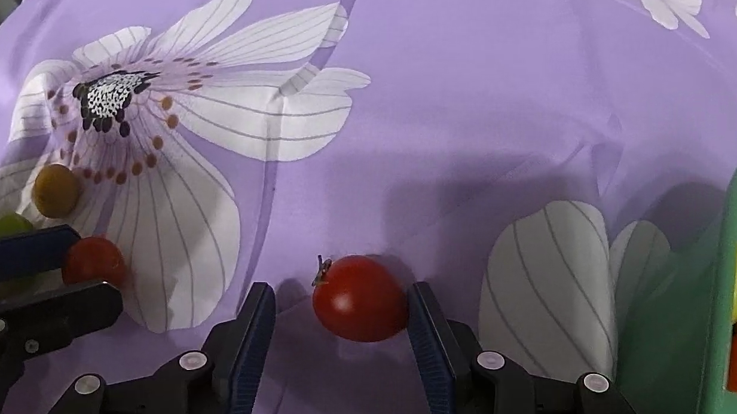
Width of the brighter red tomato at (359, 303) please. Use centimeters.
about 2.9 cm
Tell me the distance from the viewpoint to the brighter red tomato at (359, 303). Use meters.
about 0.106 m
